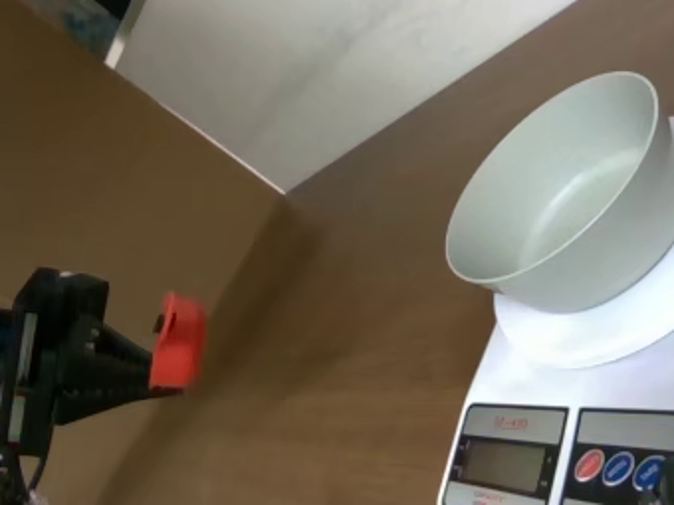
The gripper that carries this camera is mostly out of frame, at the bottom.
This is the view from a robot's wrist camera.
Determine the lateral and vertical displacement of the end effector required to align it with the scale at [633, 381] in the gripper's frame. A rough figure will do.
119 mm right; 89 mm down
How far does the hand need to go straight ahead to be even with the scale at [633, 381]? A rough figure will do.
148 mm
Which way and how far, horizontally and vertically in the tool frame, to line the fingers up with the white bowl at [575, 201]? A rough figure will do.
122 mm right; 48 mm down
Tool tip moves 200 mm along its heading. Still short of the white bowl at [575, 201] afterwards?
yes
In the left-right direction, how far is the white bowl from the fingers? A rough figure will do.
122 mm right
